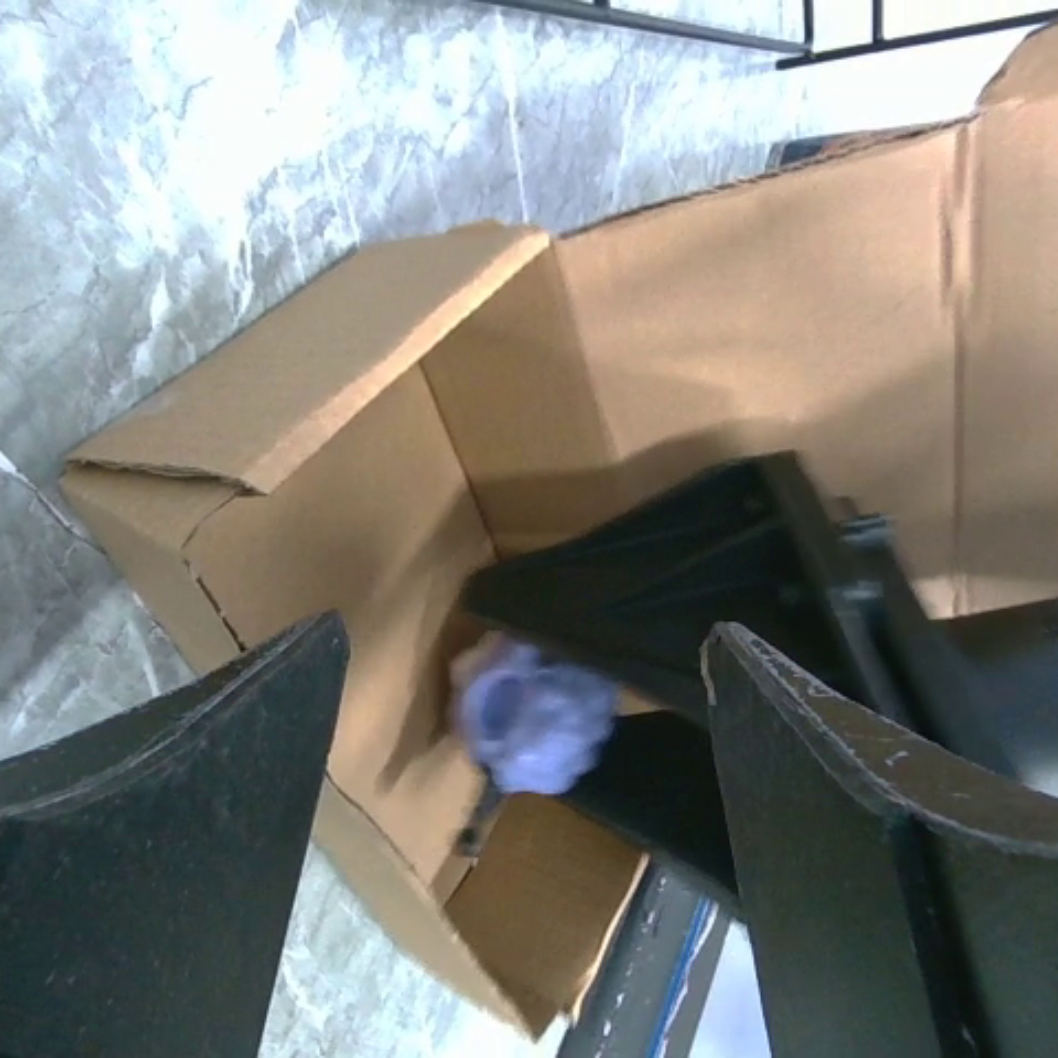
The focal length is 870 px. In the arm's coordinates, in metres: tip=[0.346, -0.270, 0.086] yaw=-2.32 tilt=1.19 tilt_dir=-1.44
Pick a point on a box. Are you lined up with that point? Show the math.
Box: at (735, 331)
Spot straight below the gripper: (245, 597)
Error right in the picture ≈ 0.074 m
Error up in the picture ≈ 0.061 m
Picture right, in the arm's axes = (cos(yaw), sin(yaw)) = (cos(-2.32), sin(-2.32)) = (-0.681, -0.732)
Picture up, in the arm's axes = (-sin(yaw), cos(yaw)) = (0.732, -0.681)
Move = error right × picture right + error up × picture up = 0.074 × (-0.681, -0.732) + 0.061 × (0.732, -0.681) = (-0.006, -0.096) m
Target = tip + move = (0.346, -0.270) + (-0.006, -0.096) = (0.340, -0.366) m
Length of the move = √((-0.006)² + (-0.096)²) = 0.096 m
Lined up (within 0.02 m)? 0.096 ≥ 0.02, so no
